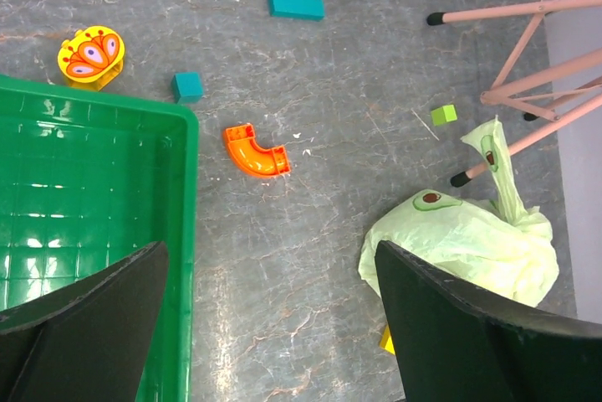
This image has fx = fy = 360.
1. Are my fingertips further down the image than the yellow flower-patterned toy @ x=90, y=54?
Yes.
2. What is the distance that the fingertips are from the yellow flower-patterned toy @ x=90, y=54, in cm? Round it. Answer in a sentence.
The gap from the gripper tips to the yellow flower-patterned toy @ x=90, y=54 is around 29 centimetres.
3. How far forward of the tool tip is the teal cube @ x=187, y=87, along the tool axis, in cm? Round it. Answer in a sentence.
The axial distance from the jaws to the teal cube @ x=187, y=87 is 25 centimetres.
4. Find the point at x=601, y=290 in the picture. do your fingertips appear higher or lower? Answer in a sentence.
The fingertips are higher in the picture.
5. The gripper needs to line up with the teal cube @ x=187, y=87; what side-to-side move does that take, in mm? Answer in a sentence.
For the fingers to line up with the teal cube @ x=187, y=87, the hand should shift 88 millimetres to the left.
